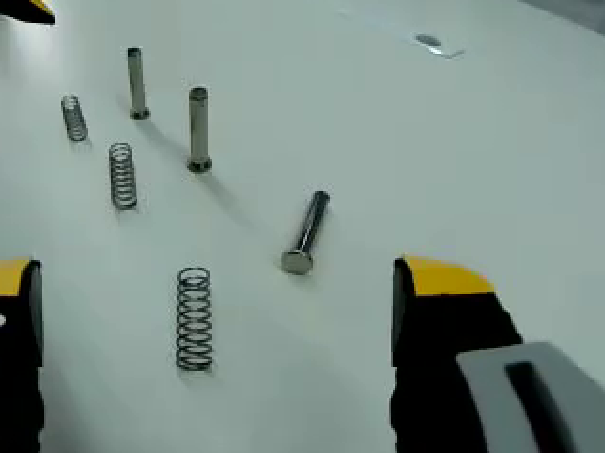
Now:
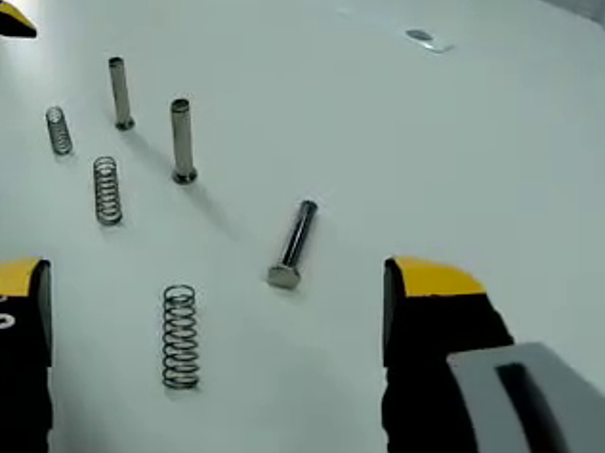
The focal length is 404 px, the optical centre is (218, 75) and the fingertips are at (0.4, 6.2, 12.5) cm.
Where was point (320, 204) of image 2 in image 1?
[332, 196]
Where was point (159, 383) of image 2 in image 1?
[172, 364]
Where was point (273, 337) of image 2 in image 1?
[285, 322]
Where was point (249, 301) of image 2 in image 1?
[261, 285]
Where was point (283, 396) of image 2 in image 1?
[294, 382]
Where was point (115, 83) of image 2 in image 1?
[132, 73]
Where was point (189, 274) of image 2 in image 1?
[203, 258]
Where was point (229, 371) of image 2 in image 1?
[241, 356]
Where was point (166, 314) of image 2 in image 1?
[181, 295]
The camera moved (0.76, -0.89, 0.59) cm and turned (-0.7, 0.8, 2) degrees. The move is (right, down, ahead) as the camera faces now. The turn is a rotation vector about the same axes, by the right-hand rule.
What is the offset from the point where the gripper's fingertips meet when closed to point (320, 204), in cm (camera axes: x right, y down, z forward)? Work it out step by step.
In image 1: (332, 196)
Lens distortion: small
Corrected for the turn = (332, 196) rotated by (0.7, -0.8, -2) degrees = (330, 186)
Disparity in y = 186 - 204 = -18 px
Pixels from centre = 186 - 75 = 111 px
Depth = (focal length * move down - pixels from centre * move ahead) / disparity = (404 * (-0.89) - 111 * 0.59) / (-18) = (-359.56 - 65.49) / (-18) = -425.05 / (-18) = 23.6 cm
Right of the camera: about 6.3 cm
Down from the camera: about 8.0 cm
Offset = (right, down, depth) - fingertips = (6.3, 8.0, 23.6) - (0.4, 6.2, 12.5) = (5.9, 1.8, 11.1) cm
Between the fingers? no
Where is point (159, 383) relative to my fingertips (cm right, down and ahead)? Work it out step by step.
In image 1: (172, 364)
Lens distortion: too large to triangulate
Estimated depth: about 13.8 cm
Right of the camera: about -2.6 cm
Down from the camera: about 13.4 cm
Offset = (right, down, depth) - fingertips = (-2.6, 13.4, 13.8) - (0.4, 6.2, 12.5) = (-3.0, 7.2, 1.3) cm
Between the fingers? no
